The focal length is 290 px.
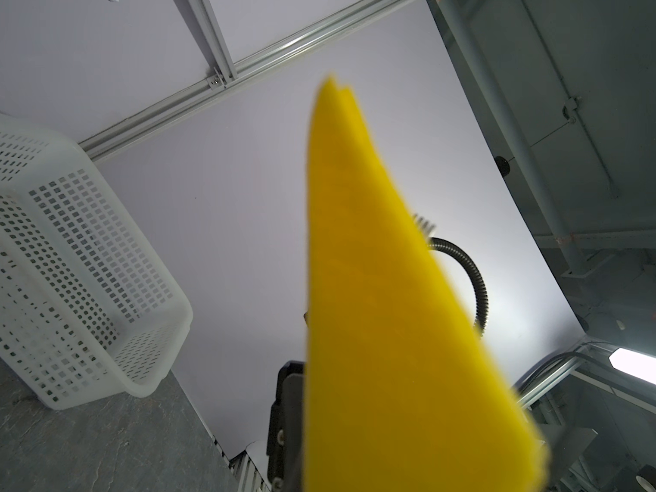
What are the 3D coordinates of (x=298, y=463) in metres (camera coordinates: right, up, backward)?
(-0.011, -0.079, -0.116)

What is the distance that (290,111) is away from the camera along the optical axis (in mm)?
696

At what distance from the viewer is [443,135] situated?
0.736 meters

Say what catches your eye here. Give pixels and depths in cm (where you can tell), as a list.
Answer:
- napkin (369,299)
- white perforated basket (33,231): 46.4 cm

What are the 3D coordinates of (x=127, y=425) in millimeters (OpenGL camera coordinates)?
(-292, -245, -443)

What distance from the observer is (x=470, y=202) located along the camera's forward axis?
74.6 cm

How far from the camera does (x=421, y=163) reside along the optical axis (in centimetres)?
73.1

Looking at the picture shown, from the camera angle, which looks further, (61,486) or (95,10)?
(95,10)

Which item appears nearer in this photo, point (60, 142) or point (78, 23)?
point (78, 23)

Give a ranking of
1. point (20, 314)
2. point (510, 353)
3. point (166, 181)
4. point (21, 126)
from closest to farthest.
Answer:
point (20, 314), point (21, 126), point (166, 181), point (510, 353)

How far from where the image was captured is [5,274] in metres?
0.302

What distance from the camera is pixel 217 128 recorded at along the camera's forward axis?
68.1cm

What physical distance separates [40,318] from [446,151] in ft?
2.621

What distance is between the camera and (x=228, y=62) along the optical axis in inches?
23.47

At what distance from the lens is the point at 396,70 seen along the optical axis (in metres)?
0.719

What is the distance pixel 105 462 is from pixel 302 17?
80.7 cm

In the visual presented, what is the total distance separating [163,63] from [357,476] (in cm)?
70.0

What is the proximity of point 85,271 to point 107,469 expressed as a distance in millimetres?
285
